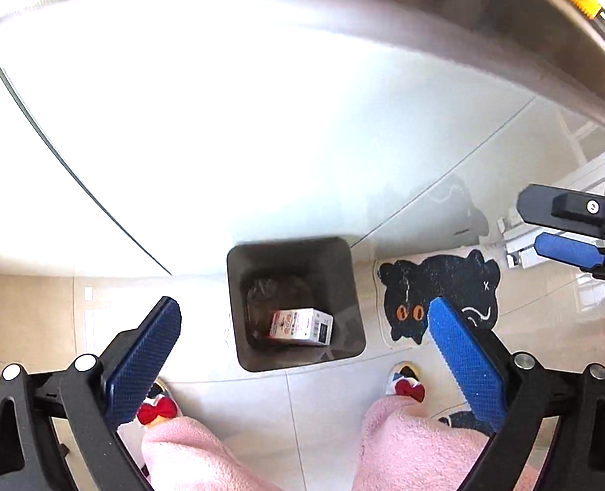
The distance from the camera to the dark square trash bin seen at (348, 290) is 0.492 m.
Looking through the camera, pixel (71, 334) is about 0.655 m away.
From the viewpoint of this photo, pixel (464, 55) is 0.141 m away.
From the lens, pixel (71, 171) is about 0.202 m away.
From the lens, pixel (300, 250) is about 0.527 m away.
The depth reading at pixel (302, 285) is 0.656 m.
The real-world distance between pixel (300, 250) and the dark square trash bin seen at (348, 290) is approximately 0.108 m.
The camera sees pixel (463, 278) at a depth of 0.961 m.
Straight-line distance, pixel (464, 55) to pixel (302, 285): 0.562 m.
